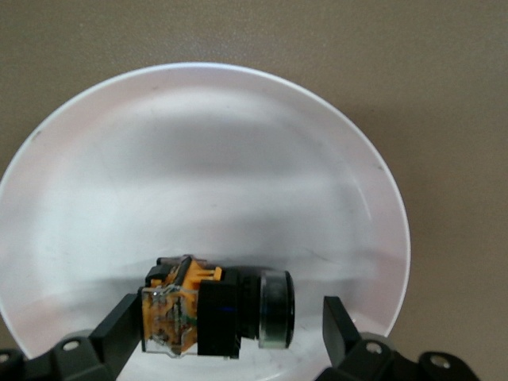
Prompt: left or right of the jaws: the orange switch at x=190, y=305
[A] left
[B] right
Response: [A]

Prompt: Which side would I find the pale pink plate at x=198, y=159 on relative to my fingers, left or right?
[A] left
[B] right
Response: [A]

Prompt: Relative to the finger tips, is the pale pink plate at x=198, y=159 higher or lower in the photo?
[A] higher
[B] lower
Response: [A]

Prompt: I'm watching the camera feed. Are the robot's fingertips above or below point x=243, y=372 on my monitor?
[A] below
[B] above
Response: [B]

